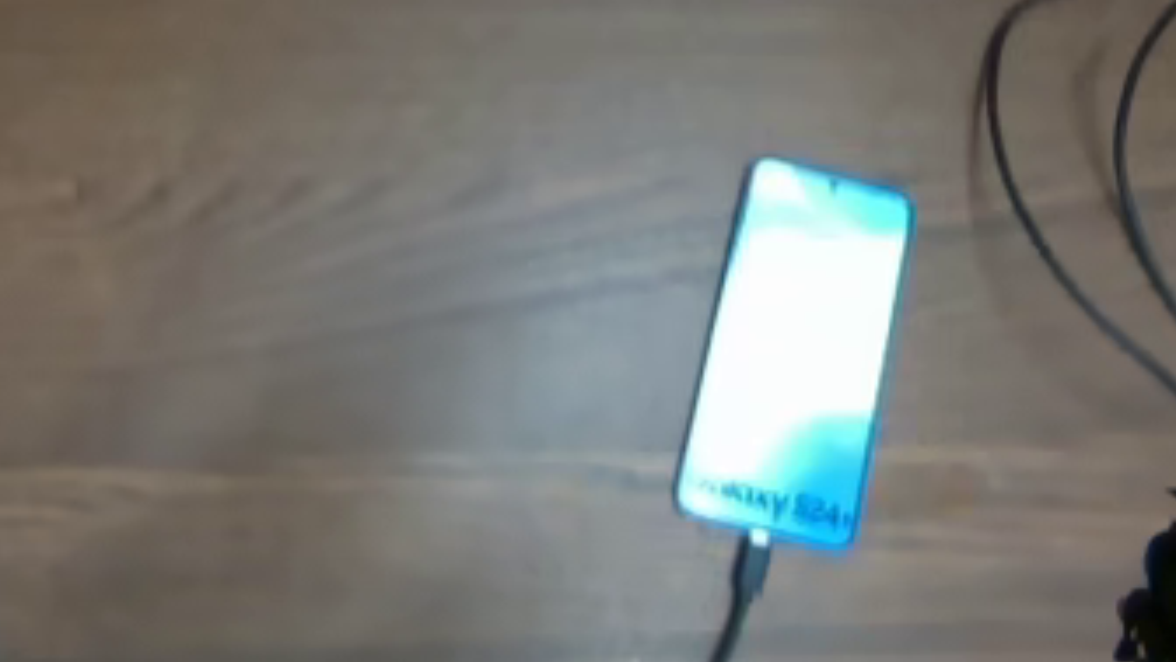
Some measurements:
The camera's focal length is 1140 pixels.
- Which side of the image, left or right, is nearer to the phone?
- right
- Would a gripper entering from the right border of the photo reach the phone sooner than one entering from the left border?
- yes
